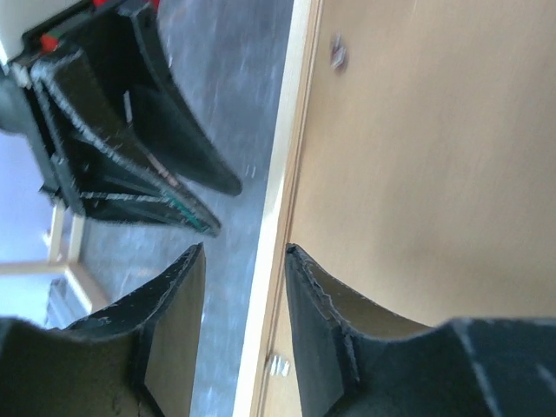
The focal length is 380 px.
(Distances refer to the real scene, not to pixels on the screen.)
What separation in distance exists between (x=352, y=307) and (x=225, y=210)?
0.725 feet

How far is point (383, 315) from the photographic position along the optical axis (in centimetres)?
8.2

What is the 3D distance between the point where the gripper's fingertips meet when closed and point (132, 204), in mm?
90

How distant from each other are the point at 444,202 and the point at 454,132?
3.3 cm

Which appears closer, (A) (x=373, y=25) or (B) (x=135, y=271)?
(A) (x=373, y=25)

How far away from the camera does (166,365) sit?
0.076m

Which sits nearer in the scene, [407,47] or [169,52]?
[407,47]

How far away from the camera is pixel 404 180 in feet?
0.639

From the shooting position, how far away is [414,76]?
194 mm

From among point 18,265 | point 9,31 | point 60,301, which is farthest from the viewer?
point 60,301

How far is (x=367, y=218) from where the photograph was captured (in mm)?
208

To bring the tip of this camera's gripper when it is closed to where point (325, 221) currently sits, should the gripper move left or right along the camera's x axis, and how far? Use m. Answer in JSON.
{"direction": "right", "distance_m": 0.041}

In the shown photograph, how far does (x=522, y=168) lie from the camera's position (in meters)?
0.160

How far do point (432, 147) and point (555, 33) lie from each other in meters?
0.061

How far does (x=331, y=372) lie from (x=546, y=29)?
16.6 centimetres

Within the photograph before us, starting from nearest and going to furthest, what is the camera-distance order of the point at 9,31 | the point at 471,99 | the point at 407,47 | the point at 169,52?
the point at 9,31 < the point at 471,99 < the point at 407,47 < the point at 169,52

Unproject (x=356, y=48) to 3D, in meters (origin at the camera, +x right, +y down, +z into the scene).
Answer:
(0.044, -0.091, 0.216)

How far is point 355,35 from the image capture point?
0.216 metres

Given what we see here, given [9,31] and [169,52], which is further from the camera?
[169,52]

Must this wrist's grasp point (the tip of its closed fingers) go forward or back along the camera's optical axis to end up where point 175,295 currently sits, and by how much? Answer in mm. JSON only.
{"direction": "back", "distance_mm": 59}

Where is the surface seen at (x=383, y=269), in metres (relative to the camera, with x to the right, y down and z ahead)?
(0.054, 0.032, 0.200)

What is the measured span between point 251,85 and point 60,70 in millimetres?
159

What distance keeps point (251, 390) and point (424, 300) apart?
125 millimetres

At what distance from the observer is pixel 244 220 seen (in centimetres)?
28.0

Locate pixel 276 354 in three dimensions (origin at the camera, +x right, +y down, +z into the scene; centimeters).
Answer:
(-0.1, 9.2, 23.7)

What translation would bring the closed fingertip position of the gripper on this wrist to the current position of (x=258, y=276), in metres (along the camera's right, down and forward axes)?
(0.001, 0.026, 0.091)

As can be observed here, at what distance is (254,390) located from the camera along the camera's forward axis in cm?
23.9
